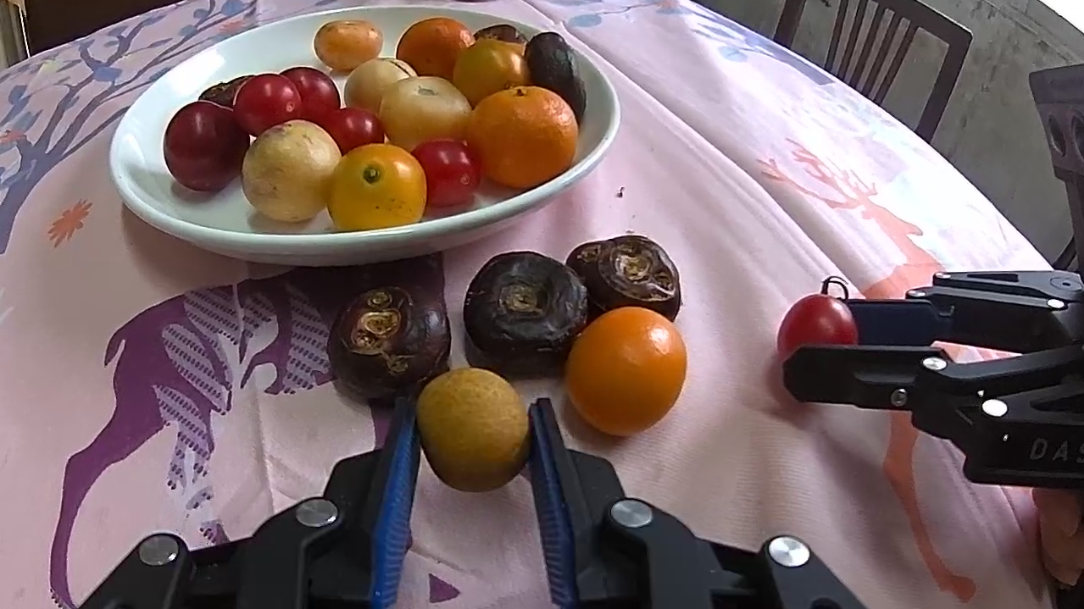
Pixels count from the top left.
Can you tell me whether the small yellow fruit at pixel [473, 440] or the orange at pixel [625, 370] is smaller in real life?
1. the small yellow fruit
2. the orange
Answer:
1.
Please state how far the small yellow fruit at pixel [473, 440] has to travel left/right, up/down and forward/back, in directions relative to the camera, to get to the orange at pixel [625, 370].
1. 4.1 cm to the left / 0.9 cm up / 3.1 cm forward
2. 4.1 cm to the right / 0.9 cm up / 3.1 cm forward
Answer:
2.
